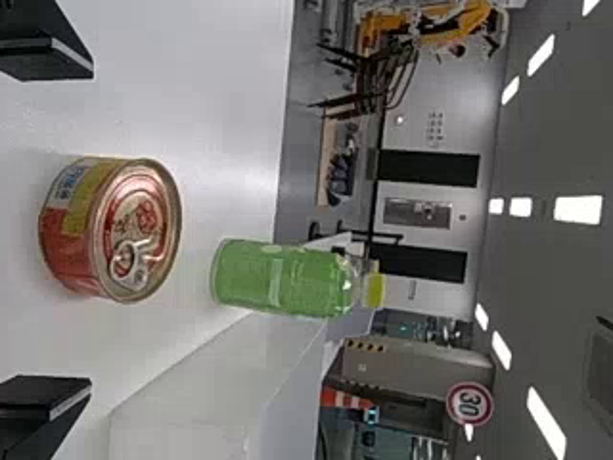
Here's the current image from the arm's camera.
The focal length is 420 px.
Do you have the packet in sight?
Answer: no
Point to a can.
Answer: (x=110, y=230)
